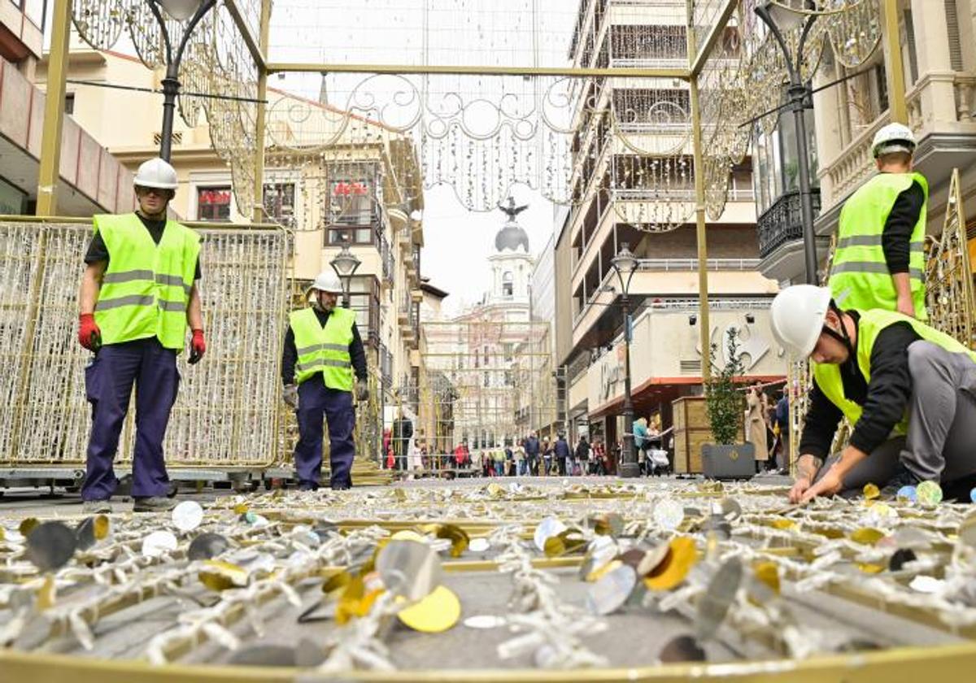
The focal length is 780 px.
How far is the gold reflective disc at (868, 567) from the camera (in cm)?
152.1
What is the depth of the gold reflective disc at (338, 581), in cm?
132.8
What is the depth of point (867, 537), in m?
1.74
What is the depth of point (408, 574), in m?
1.16
